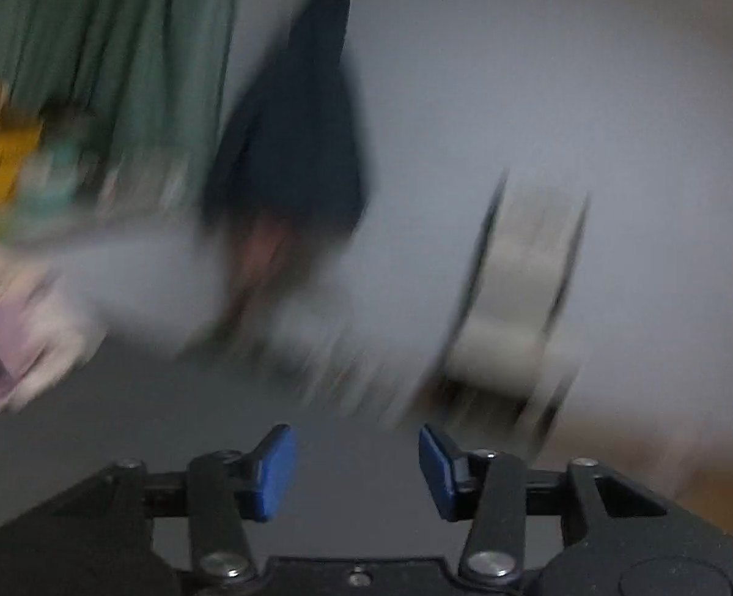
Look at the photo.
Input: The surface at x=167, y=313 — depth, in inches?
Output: Roughly 61.5 in from the viewpoint.
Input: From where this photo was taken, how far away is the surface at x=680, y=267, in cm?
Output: Depth: 164.2 cm.
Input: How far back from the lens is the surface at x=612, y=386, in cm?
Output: Roughly 177.7 cm from the viewpoint.
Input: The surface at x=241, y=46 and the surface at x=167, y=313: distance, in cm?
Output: ~105.8 cm
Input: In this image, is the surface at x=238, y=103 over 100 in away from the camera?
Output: No.
